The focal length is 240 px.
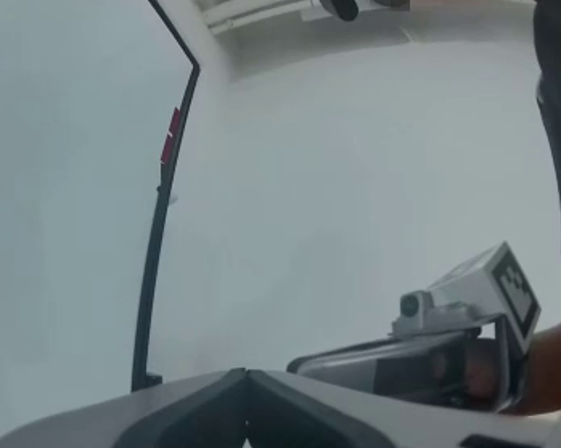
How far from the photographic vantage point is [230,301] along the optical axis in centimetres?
80.3

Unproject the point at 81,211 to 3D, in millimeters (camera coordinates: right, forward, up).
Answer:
(-200, 199, 18)

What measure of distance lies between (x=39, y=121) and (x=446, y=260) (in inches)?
37.33

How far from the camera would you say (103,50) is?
232 millimetres

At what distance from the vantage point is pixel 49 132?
16.9 centimetres

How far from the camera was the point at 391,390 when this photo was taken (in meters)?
0.102

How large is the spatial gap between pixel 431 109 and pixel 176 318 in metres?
1.302

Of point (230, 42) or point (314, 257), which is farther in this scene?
point (230, 42)

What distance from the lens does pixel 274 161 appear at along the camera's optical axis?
1025 mm

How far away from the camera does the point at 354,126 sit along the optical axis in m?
1.006

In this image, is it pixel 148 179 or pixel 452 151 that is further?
pixel 452 151

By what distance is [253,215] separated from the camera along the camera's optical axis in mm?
931

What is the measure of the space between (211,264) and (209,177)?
379 millimetres

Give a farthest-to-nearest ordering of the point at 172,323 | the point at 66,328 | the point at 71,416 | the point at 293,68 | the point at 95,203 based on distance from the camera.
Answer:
the point at 293,68
the point at 172,323
the point at 95,203
the point at 66,328
the point at 71,416

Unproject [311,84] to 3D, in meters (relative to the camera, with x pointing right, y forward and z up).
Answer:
(0.169, 1.193, 0.720)

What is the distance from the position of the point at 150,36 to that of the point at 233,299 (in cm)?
75.7

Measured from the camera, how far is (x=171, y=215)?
751mm

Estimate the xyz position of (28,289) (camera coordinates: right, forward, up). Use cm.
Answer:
(-20.9, 13.4, -5.0)

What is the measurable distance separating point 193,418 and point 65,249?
0.707ft

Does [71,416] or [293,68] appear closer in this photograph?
[71,416]

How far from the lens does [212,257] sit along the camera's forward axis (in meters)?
0.891

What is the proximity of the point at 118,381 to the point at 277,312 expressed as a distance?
593mm

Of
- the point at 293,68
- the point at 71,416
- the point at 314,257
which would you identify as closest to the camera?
the point at 71,416
